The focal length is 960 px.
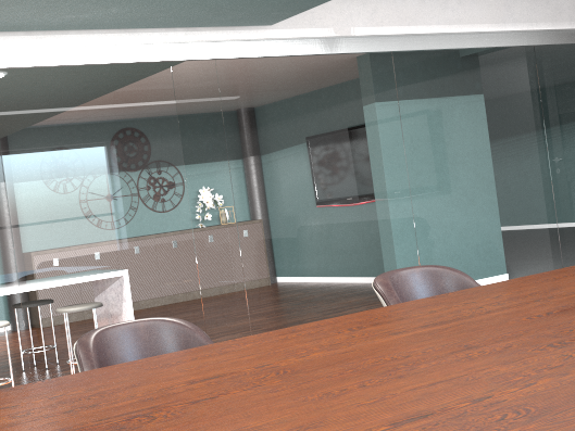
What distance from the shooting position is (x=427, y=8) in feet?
20.0

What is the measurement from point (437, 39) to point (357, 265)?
159cm

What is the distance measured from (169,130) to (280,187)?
764 millimetres

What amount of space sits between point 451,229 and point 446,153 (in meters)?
0.49

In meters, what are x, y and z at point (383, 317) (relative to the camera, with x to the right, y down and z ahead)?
(0.26, 0.28, 2.69)

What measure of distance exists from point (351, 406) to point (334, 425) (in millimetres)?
120

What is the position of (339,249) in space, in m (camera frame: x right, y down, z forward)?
(0.31, 0.20, 5.73)

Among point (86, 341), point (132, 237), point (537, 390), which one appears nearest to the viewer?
point (537, 390)

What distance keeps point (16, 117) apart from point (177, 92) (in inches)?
35.9

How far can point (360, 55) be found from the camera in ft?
19.3

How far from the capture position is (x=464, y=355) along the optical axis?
198 centimetres

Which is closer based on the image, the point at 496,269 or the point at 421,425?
the point at 421,425

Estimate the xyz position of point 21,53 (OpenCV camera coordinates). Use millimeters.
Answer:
(-1317, -802, 4698)

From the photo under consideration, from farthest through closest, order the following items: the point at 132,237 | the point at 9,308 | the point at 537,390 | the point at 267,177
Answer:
the point at 267,177
the point at 132,237
the point at 9,308
the point at 537,390

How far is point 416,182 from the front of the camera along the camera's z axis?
6.08 m

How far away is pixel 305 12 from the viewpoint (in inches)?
219

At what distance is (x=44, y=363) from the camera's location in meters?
4.70

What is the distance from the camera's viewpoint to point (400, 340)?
227 cm

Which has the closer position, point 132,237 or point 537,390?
point 537,390

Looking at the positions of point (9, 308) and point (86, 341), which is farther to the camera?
point (9, 308)

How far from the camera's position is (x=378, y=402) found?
5.44 ft

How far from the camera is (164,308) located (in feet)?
16.7

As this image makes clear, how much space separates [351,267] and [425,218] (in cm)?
66
